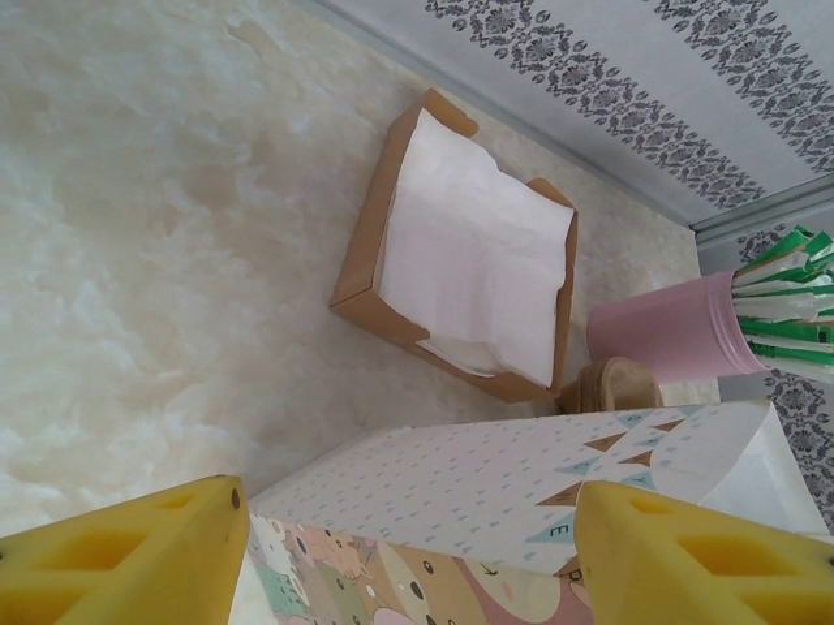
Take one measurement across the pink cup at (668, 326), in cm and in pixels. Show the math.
Physical span ~ 9.8 cm
Edge pixels: (659, 290), (684, 381)
Span in pixels = sqrt((684 - 659)**2 + (381 - 290)**2) = 94 px
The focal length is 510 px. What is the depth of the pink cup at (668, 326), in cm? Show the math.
Depth = focal length * physical span / span in pixels = 510 * 9.8 / 94 = 53.2 cm
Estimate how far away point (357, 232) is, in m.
0.42
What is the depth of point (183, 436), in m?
0.31
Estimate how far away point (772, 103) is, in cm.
61.0
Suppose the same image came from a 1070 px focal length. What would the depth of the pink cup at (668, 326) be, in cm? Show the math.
Depth = focal length * physical span / span in pixels = 1070 * 9.8 / 94 = 111.6 cm
